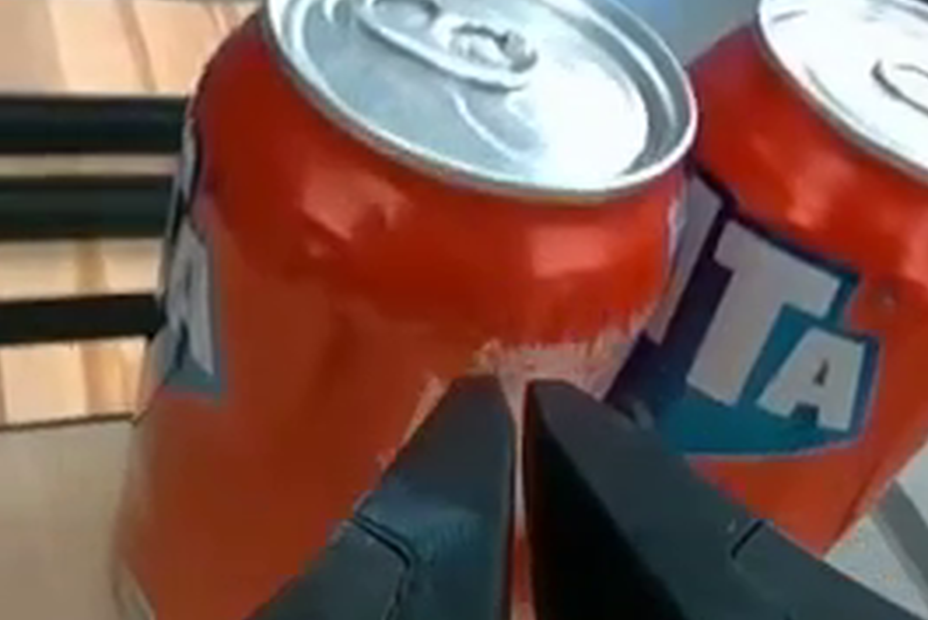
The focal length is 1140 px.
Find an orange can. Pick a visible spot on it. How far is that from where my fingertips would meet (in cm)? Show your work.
Where the fingertips would meet: at (539, 434), depth: about 10.9 cm
Orange can: at (442, 110), depth: about 12.9 cm
Forward = object depth - fingertip depth = 12.9 - 10.9 = 2.0 cm
Right of the fingertips: about -0.9 cm
Down from the fingertips: about -3.3 cm
Distance = sqrt(forward^2 + right^2 + down^2) = sqrt(2.0^2 + (-0.9)^2 + (-3.3)^2) = 4.0 cm
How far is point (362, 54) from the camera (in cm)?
13.3
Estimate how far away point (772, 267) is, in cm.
15.7
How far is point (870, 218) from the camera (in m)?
0.151
